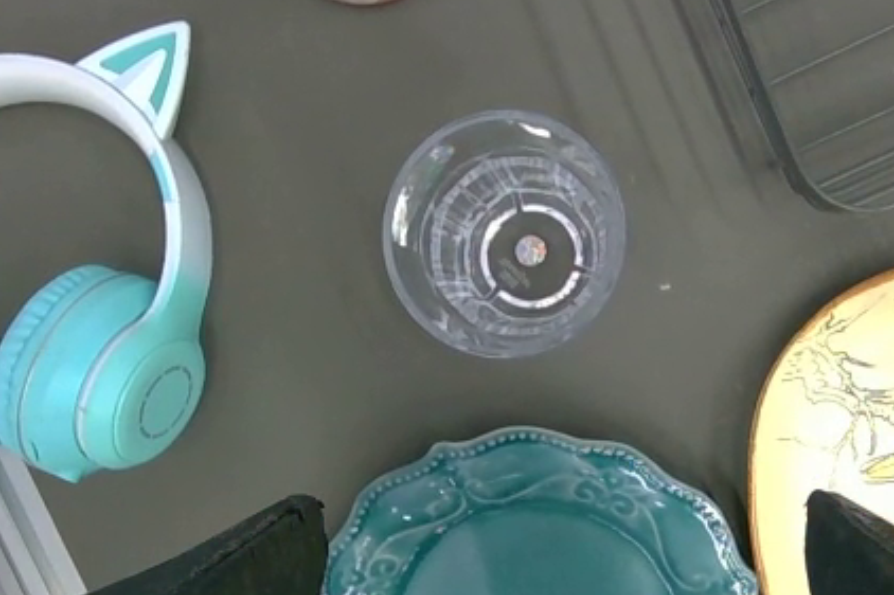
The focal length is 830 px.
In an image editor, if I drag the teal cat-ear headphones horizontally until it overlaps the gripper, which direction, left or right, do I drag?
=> right
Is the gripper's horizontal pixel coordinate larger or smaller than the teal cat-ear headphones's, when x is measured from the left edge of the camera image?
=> larger
